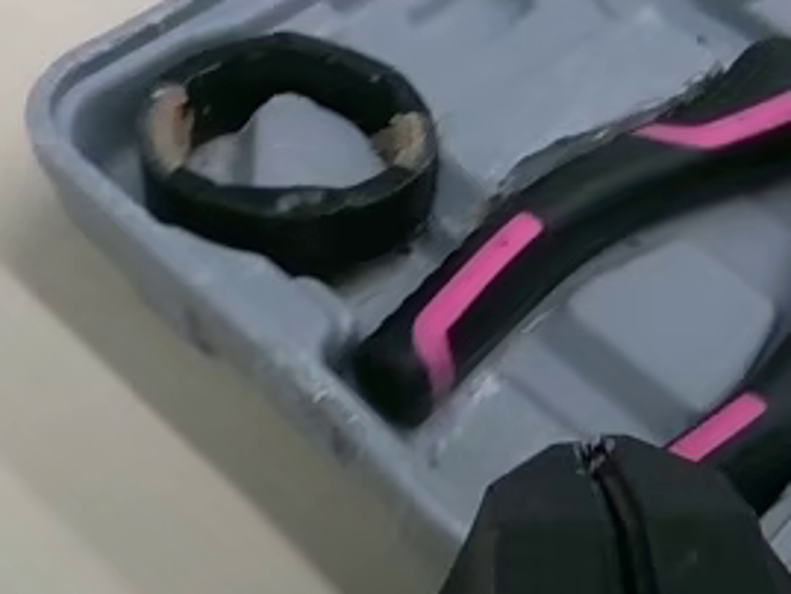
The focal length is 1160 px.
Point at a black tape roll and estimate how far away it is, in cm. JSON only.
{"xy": [310, 230], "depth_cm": 15.6}
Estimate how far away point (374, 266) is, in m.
0.166
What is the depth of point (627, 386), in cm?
16.3
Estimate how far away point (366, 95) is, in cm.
17.5
